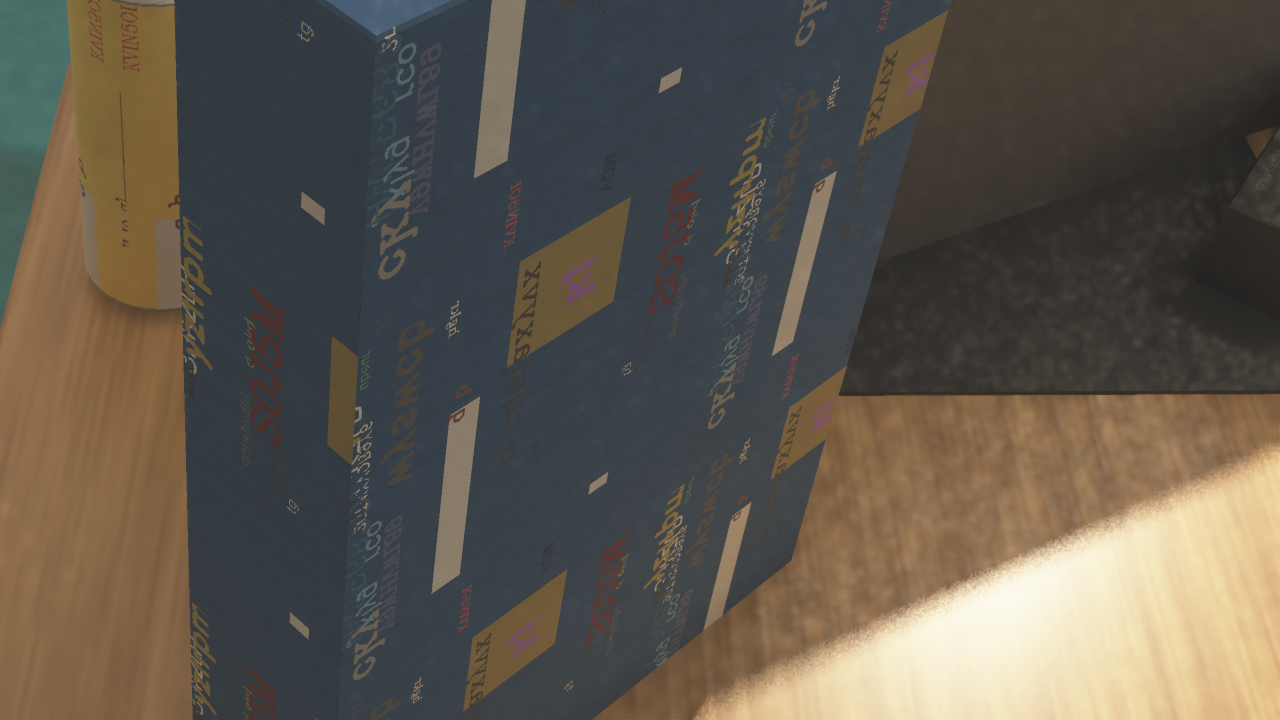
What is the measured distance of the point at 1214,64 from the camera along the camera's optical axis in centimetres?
81.7

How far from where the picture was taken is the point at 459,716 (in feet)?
1.76

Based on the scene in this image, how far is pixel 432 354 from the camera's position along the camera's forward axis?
16.61 inches

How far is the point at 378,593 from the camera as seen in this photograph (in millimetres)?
463

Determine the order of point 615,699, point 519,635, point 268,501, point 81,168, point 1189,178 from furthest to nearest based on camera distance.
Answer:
point 1189,178 > point 81,168 > point 615,699 > point 519,635 > point 268,501

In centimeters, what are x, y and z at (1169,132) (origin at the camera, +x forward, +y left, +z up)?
(83.3, -21.4, 9.2)

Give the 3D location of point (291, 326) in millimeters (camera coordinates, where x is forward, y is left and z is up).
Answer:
(414, 70, 7)

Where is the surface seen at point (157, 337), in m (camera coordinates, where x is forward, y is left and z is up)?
(0.700, 0.164, 0.008)

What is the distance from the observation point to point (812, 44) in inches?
18.59

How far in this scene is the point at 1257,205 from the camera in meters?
0.77

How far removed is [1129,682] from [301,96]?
381 mm

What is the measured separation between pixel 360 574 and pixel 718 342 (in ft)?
0.40

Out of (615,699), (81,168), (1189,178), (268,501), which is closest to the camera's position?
(268,501)

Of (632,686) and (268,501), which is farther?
(632,686)

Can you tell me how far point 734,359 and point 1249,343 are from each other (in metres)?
0.31

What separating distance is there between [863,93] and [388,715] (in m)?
0.19

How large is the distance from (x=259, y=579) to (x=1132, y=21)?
43.3 cm

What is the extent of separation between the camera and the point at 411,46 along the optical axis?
358 millimetres

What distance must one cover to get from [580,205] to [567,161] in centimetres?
1.6

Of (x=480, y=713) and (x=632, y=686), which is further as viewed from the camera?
(x=632, y=686)

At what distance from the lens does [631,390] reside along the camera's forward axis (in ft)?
1.65

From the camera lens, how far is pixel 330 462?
428 mm

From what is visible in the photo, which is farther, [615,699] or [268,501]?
[615,699]
